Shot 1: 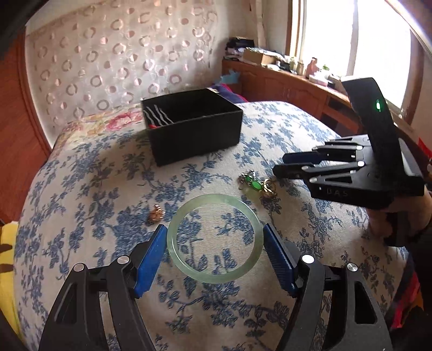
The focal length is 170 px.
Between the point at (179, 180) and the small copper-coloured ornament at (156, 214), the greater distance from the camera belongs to the point at (179, 180).
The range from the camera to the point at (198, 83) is one hundred eighty-six centimetres.
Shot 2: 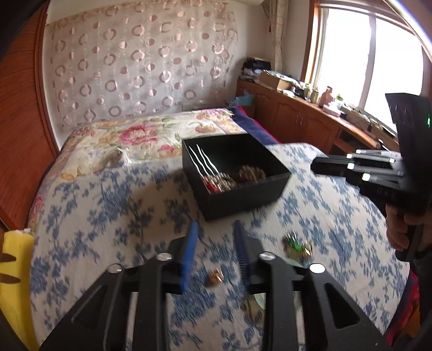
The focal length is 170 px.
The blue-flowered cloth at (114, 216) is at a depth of twenty centimetres.
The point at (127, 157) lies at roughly seventy-three centimetres from the camera.
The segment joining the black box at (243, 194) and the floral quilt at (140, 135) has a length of ninety-eight centimetres.
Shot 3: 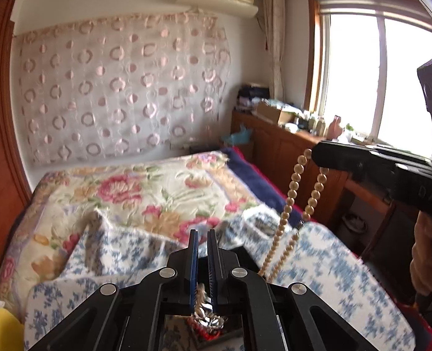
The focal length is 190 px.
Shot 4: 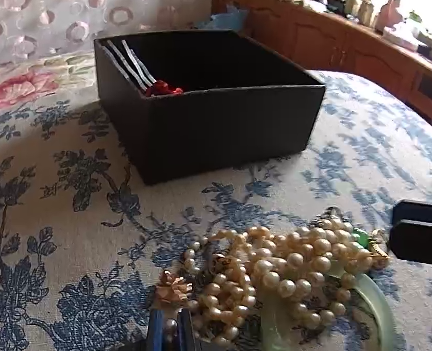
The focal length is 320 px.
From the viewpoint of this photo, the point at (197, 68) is twenty-seven centimetres away.
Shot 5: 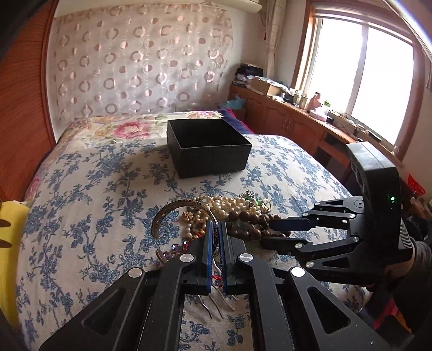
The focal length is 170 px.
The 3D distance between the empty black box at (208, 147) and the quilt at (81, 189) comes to twenty-two centimetres.
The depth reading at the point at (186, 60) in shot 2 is one hundred fifty-two centimetres.
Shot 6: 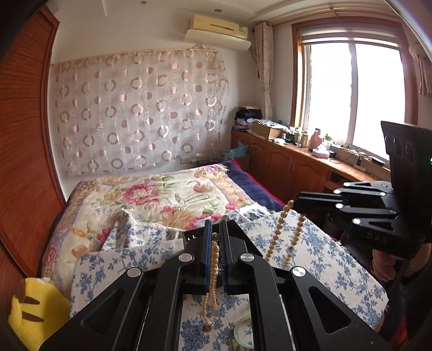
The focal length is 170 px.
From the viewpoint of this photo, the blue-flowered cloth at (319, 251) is thirty-five centimetres away.
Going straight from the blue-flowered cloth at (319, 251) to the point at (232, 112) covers two hundred eighteen centimetres.
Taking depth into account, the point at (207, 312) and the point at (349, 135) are one hundred eighty-five centimetres apart.
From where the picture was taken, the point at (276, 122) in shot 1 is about thirty-one centimetres away.
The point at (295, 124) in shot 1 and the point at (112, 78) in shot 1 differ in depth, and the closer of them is the point at (295, 124) in shot 1.
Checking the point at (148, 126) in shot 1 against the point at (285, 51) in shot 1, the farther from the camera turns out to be the point at (285, 51) in shot 1.
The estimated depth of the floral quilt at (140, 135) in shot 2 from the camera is ninety-seven centimetres.
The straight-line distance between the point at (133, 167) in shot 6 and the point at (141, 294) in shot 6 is two hundred twelve centimetres.
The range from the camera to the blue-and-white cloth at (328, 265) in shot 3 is thirty-two centimetres.
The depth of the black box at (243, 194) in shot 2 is twenty centimetres.
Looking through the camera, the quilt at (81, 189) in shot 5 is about twenty-one centimetres away.
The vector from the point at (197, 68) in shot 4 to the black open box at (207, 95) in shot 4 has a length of thirteen centimetres.
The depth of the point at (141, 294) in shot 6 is six centimetres.
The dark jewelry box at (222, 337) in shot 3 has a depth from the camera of sixteen centimetres.
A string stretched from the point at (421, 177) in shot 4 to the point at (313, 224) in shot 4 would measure sixteen centimetres.
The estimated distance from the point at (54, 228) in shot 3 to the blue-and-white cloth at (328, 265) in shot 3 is ninety-nine centimetres.
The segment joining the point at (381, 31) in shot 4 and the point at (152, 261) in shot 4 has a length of one hundred sixty-nine centimetres.
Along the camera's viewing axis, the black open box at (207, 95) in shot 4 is sixteen centimetres out.
